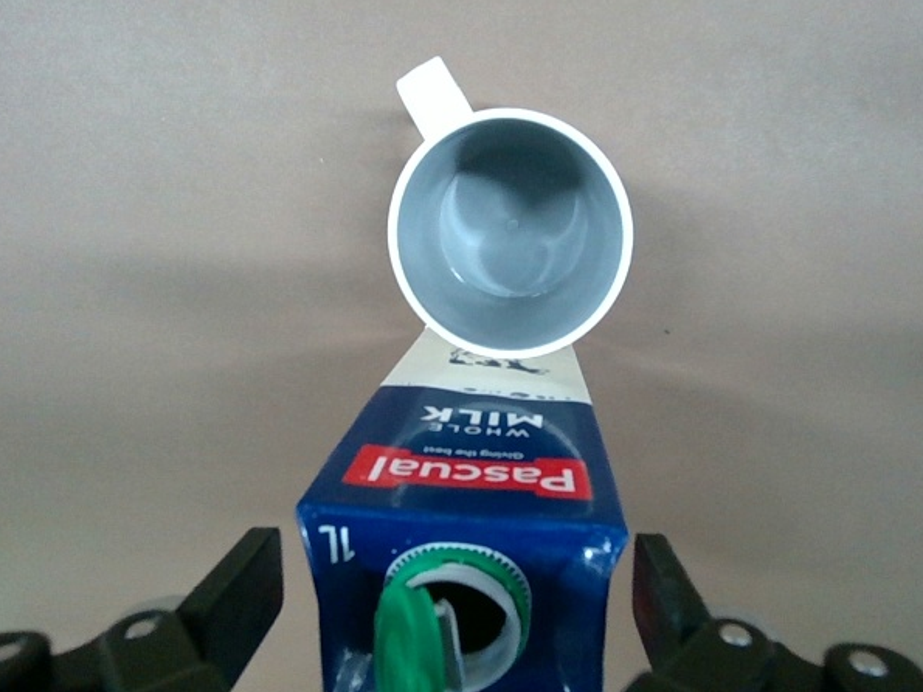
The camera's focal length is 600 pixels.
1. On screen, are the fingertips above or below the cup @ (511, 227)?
below
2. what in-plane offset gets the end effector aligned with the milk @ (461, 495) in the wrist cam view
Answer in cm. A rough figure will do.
0 to the right, then 3 up
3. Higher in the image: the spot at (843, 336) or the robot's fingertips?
the spot at (843, 336)
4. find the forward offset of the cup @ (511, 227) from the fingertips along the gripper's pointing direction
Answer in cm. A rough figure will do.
14
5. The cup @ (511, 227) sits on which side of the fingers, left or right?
right
